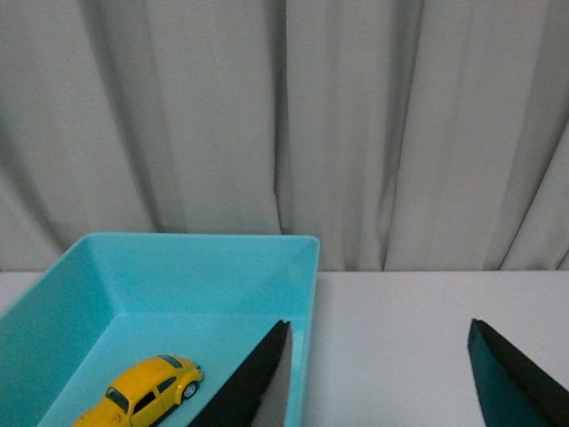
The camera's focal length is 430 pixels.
**Question:** How much more forward travel do the fingers need to be level with the yellow beetle toy at pixel x=136, y=407? Tell me briefly.
**Answer:** That'd be 5.4 inches.

**Question:** Would the gripper have to move left or right to meet the yellow beetle toy at pixel x=136, y=407? Tell me briefly.
**Answer:** I'd say left.

**Question:** I want to point straight at the yellow beetle toy at pixel x=136, y=407. In my camera view, up or down? Tell me briefly.
**Answer:** Direction: down.

